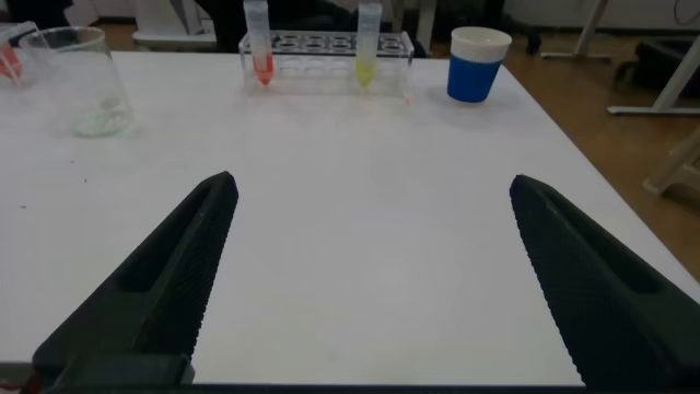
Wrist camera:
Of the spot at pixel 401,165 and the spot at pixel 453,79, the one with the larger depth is the spot at pixel 453,79.
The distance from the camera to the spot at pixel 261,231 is 374mm.
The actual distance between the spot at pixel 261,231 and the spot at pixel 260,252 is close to 30mm.
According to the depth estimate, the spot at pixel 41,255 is 338mm from the camera.
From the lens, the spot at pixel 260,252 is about 350mm away.
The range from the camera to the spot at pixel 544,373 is 264mm.
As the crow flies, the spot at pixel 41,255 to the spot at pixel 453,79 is 625mm.
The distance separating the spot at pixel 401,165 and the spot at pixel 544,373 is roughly 286mm.
